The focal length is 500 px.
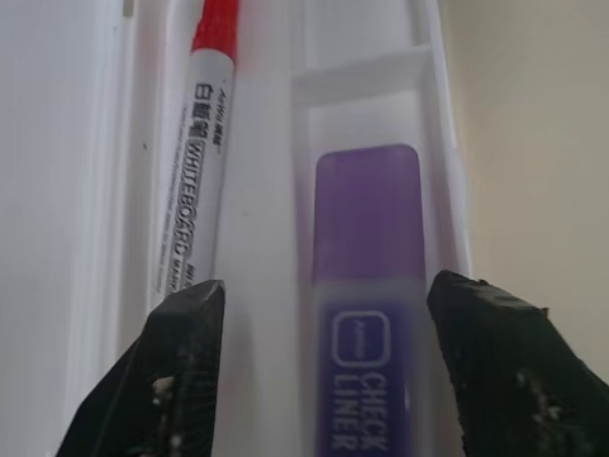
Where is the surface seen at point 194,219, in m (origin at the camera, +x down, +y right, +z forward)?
(-0.002, -0.030, 0.137)

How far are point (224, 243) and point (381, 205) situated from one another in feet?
0.16

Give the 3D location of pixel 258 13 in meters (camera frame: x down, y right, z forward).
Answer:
(-0.066, -0.014, 0.159)

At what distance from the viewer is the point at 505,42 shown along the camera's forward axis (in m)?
0.14

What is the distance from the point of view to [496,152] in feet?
0.44

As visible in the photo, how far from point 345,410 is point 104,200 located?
9.1 cm

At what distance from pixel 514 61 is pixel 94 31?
0.399 ft

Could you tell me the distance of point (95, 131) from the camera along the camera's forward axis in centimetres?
14.7

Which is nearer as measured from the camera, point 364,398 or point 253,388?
point 364,398

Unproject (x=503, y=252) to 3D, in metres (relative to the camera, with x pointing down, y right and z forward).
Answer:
(0.006, 0.049, 0.125)

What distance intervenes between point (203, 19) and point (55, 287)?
3.50 inches

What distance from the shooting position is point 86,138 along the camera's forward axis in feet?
0.48

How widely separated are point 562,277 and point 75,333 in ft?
0.41

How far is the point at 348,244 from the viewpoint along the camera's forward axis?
0.11 metres

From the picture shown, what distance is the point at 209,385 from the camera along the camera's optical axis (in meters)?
0.10

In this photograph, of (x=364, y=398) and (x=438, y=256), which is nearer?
(x=364, y=398)

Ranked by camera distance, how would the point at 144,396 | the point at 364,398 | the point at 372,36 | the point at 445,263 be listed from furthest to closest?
the point at 372,36 > the point at 445,263 > the point at 364,398 > the point at 144,396

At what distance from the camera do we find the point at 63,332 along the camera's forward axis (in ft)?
0.44

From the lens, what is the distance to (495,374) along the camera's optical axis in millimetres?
79

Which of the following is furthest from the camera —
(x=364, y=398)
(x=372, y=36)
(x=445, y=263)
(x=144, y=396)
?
(x=372, y=36)

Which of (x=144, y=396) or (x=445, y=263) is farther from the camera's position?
(x=445, y=263)

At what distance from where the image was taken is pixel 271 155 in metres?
0.14

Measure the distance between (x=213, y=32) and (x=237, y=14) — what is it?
0.01 meters
